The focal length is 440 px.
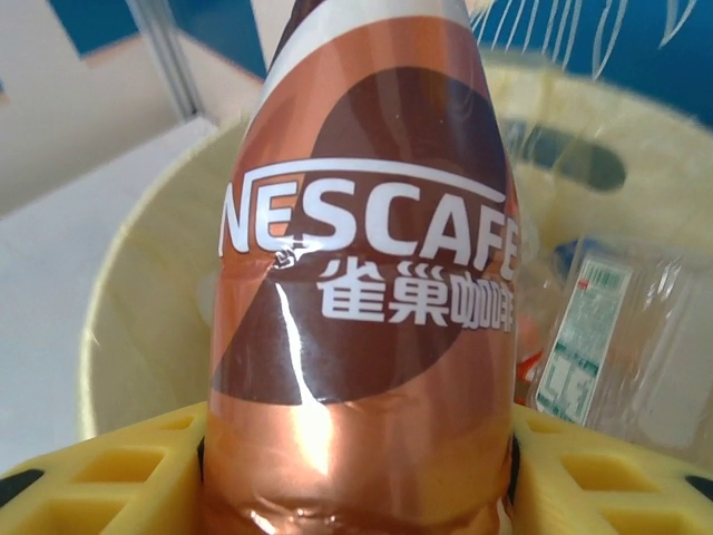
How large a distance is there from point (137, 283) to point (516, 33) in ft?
0.878

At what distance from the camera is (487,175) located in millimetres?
71

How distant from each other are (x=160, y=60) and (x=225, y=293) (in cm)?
77.8

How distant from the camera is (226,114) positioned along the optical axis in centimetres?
71.3

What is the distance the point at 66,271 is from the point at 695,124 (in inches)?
25.11

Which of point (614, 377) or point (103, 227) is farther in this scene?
point (103, 227)

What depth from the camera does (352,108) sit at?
6.6cm

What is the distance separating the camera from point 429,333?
2.47 inches

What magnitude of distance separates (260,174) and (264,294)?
1.9 cm

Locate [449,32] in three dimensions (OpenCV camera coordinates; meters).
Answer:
(0.016, -0.039, 0.073)

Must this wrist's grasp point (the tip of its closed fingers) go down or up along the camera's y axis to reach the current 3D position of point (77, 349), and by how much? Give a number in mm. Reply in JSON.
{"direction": "down", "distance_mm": 58}

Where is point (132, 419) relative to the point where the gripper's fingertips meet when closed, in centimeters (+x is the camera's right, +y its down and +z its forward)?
(-7.7, 1.8, 5.3)

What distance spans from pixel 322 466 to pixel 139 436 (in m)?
0.036

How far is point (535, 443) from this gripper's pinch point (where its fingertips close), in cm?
3.6

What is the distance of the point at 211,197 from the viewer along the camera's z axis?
0.706 feet

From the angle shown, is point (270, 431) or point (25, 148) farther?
point (25, 148)

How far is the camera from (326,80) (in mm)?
68

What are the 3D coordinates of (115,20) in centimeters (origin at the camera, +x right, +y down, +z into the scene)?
(-35.4, -36.5, 64.1)

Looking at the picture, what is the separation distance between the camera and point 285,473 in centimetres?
6.0

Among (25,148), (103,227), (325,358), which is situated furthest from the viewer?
(25,148)

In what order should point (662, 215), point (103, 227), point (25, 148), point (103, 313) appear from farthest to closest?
point (25, 148)
point (103, 227)
point (662, 215)
point (103, 313)

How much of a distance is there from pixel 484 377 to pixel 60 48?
77.1 centimetres

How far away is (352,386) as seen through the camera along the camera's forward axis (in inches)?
2.37

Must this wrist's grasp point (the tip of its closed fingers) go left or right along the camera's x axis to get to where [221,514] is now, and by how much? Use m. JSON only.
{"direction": "left", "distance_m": 0.021}

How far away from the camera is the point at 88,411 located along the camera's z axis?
12.9 centimetres

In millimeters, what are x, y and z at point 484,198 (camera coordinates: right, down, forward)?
(21, -11, 70)
